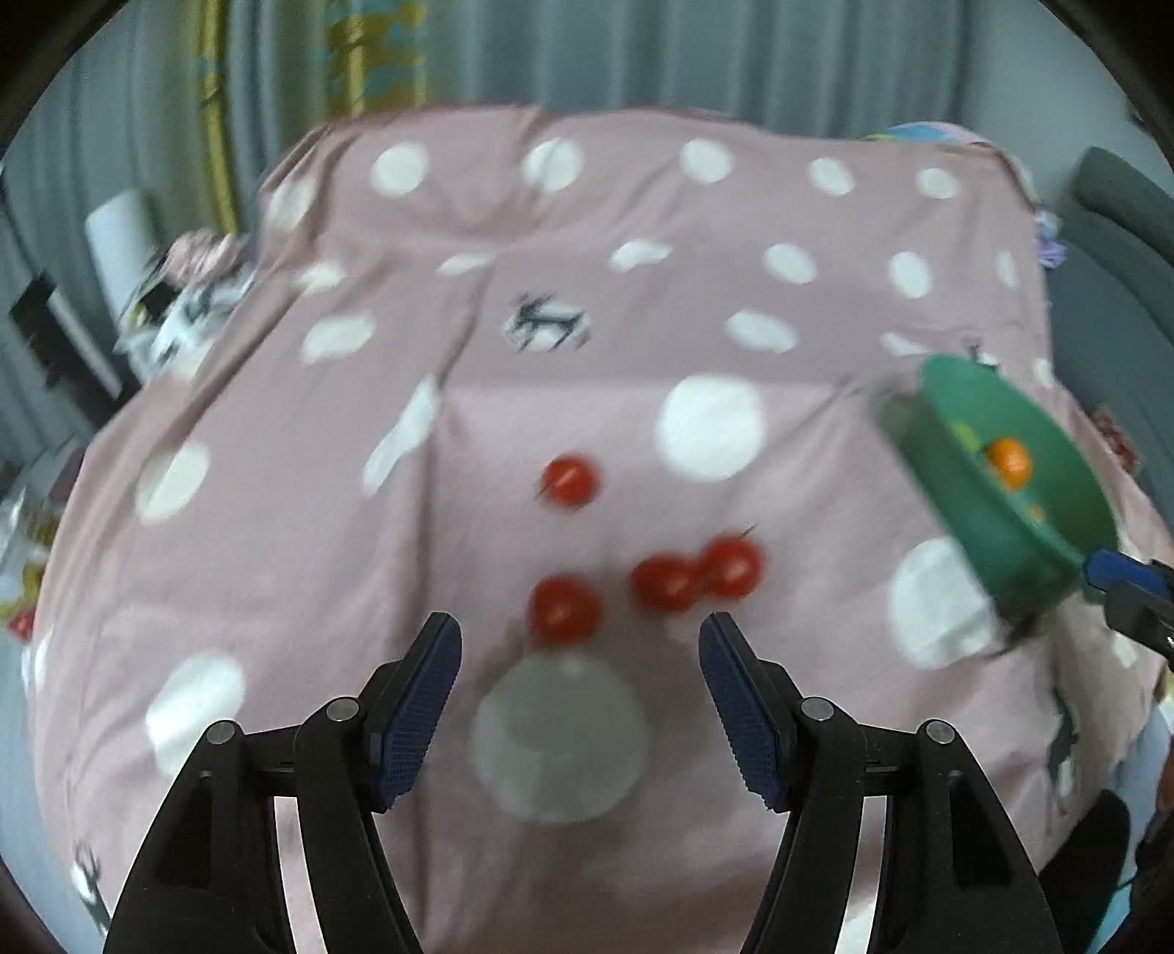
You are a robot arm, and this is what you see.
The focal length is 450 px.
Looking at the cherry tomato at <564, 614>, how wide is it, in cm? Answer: 3.0 centimetres
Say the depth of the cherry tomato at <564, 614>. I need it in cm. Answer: That's 17.3 centimetres.
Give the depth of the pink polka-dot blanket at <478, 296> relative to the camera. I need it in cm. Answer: It's about 39.0 centimetres away.
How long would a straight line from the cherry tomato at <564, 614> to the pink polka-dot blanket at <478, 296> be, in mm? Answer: roughly 336 millimetres
